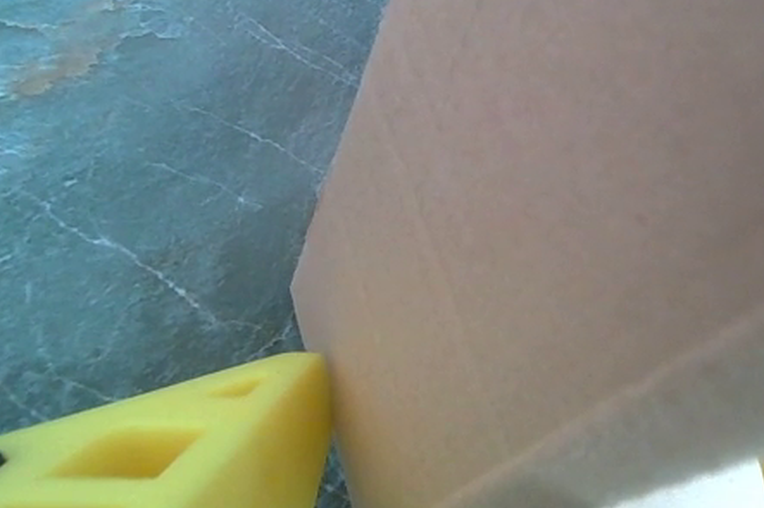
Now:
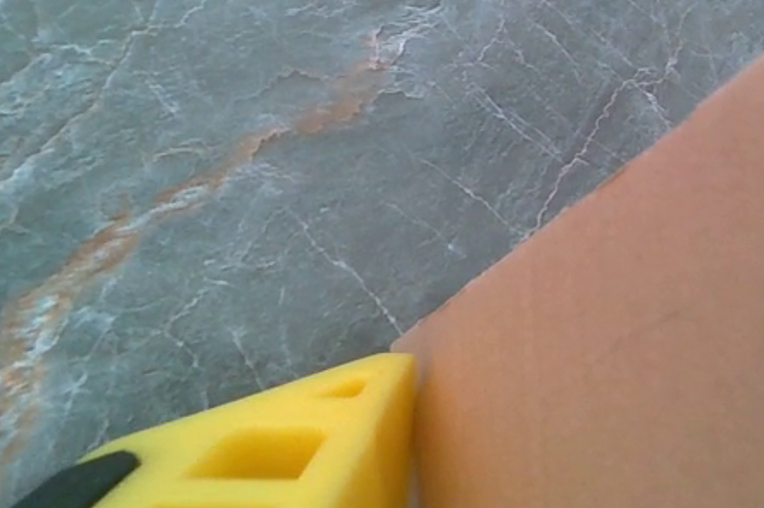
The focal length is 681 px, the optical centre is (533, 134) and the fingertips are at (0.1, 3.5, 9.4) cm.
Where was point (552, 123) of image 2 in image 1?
[343, 47]
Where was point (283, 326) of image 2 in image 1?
[37, 327]
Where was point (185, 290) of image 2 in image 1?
out of view
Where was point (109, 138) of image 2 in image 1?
out of view
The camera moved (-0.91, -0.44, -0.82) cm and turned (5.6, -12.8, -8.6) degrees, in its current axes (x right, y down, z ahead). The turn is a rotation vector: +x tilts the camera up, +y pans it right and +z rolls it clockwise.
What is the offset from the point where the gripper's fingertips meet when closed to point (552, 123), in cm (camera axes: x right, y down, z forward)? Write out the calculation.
Same point in image 1: (343, 47)
Lens distortion: small
Without the rotation = (343, 47) rotated by (-5.6, 12.8, 8.6) degrees = (510, 101)
Disparity in x = 510 − 552 = -42 px
Pixels from centre = 510 − 533 = -23 px
Depth = (focal length × move right − pixels from centre × move ahead) ÷ disparity = (681 × (-0.91) − (-23) × (-0.82)) ÷ (-42) = (-619.71 − 18.86) ÷ (-42) = -638.57 ÷ (-42) = 15.2 cm
Right of the camera = (x − centre x) × depth ÷ focal length = (552 − 533) × 15.2 ÷ 681 = 0.4 cm
Down from the camera = (y − centre y) × depth ÷ focal length = (123 − 134) × 15.2 ÷ 681 = -0.2 cm
From the fingertips = (right, down, depth) − fingertips = (0.4, -0.2, 15.2) − (0.1, 3.5, 9.4) = (0.3, -3.7, 5.8) cm
If I closed now, would that point be between the fingertips? no
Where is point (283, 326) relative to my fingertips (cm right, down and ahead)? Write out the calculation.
Same point in image 1: (37, 327)
Lens distortion: small
Without the rotation = (37, 327) rotated by (-5.6, 12.8, 8.6) degrees = (206, 313)
Disparity in x = 206 − 283 = -77 px
Pixels from centre = 206 − 533 = -327 px
Depth = (focal length × move right − pixels from centre × move ahead) ÷ disparity = (681 × (-0.91) − (-327) × (-0.82)) ÷ (-77) = (-619.71 − 268.14) ÷ (-77) = -887.85 ÷ (-77) = 11.5 cm
Right of the camera = (x − centre x) × depth ÷ focal length = (283 − 533) × 11.5 ÷ 681 = -4.2 cm
Down from the camera = (y − centre y) × depth ÷ focal length = (326 − 134) × 11.5 ÷ 681 = 3.2 cm
From the fingertips = (right, down, depth) − fingertips = (-4.2, 3.2, 11.5) − (0.1, 3.5, 9.4) = (-4.3, -0.3, 2.1) cm
If I closed now, would that point be between the fingertips? no
